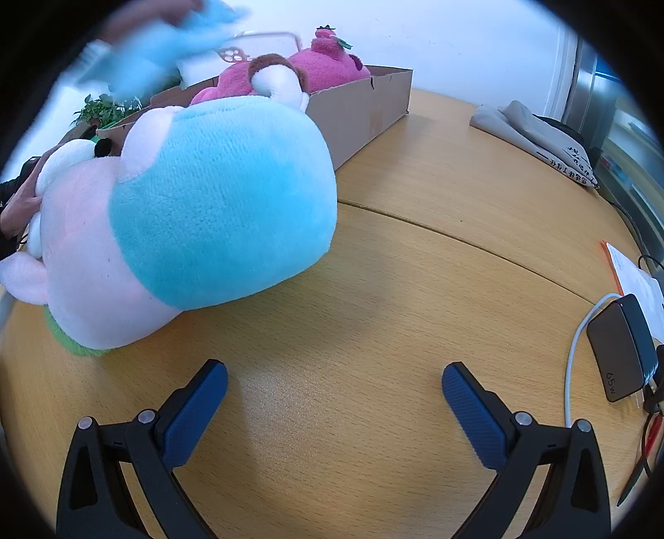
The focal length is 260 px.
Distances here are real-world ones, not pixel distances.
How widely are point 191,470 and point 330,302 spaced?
0.379ft

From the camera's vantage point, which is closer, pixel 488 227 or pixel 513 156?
pixel 488 227

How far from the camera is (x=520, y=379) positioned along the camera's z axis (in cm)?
10.2

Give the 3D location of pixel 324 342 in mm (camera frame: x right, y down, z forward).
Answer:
(-4, 36, 123)

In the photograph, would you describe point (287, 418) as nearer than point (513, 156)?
Yes

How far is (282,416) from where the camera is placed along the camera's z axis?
3.87 inches

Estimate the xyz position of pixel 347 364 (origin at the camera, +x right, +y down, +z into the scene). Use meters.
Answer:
(0.007, 0.045, 0.115)

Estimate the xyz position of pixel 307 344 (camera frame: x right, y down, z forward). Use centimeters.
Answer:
(-1.2, 3.7, 12.2)

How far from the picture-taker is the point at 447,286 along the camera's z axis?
0.144m

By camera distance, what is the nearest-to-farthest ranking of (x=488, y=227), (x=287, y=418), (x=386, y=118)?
1. (x=287, y=418)
2. (x=488, y=227)
3. (x=386, y=118)

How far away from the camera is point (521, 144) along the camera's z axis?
349 mm

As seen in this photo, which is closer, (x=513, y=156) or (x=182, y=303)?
(x=182, y=303)

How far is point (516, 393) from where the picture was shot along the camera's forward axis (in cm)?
9.7

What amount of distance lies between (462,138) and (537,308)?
31.4 centimetres

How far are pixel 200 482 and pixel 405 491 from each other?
0.092 metres

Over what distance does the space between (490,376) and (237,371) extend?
0.129 m

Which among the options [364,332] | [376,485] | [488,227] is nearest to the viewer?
[376,485]

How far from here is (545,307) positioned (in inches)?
5.18

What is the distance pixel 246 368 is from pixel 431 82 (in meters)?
0.944

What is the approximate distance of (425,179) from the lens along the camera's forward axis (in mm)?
227

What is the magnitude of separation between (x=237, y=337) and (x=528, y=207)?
0.972ft

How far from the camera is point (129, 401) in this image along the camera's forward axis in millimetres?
94

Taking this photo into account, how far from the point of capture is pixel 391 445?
89 millimetres
